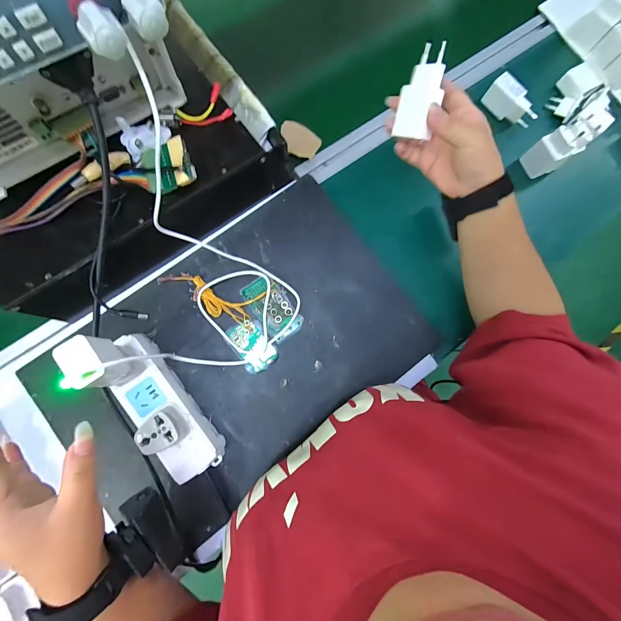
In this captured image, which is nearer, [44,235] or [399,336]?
[44,235]

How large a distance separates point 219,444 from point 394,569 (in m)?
0.24

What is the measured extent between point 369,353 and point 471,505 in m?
0.22

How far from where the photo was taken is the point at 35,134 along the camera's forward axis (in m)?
0.27

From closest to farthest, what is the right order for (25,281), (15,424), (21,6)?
(21,6) → (25,281) → (15,424)

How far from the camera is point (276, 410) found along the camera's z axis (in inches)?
14.62

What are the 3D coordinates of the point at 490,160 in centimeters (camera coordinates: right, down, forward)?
(18.8, -15.6, 31.1)

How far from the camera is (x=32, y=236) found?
0.29 metres

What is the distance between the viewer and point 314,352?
38.2 cm

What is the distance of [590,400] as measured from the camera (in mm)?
199

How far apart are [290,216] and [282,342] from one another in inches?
6.72

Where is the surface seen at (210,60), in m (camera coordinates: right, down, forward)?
(-0.132, -0.331, 0.396)

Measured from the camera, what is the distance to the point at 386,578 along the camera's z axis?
0.17 m

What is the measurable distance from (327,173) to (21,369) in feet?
1.51

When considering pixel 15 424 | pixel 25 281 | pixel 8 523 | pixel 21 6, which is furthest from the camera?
pixel 15 424

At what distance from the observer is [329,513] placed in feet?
0.71

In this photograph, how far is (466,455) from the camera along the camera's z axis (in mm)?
188

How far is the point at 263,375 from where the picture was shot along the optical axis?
0.38 metres

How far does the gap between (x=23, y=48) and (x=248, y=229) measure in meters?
0.24

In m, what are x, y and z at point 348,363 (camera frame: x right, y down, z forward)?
(0.048, 0.067, 0.382)

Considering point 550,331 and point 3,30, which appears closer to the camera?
point 3,30

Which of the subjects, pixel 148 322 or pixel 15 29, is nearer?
pixel 15 29

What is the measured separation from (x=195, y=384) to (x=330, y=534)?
22.9 cm
